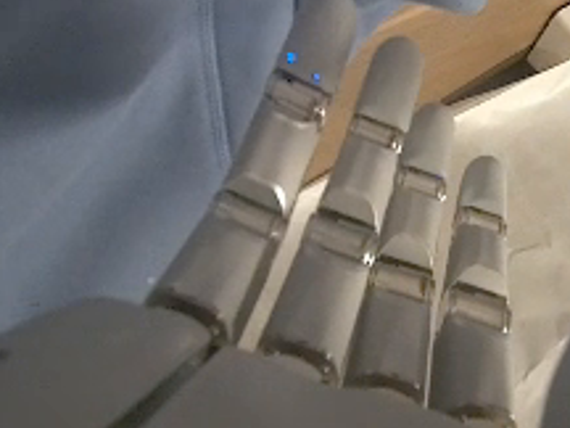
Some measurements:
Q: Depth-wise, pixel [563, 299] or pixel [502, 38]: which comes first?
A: pixel [563, 299]
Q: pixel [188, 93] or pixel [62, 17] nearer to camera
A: pixel [62, 17]
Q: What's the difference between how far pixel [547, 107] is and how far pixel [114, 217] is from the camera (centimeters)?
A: 34.6
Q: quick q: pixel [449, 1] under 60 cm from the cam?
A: yes
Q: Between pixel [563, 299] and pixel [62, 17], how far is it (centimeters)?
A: 40.8
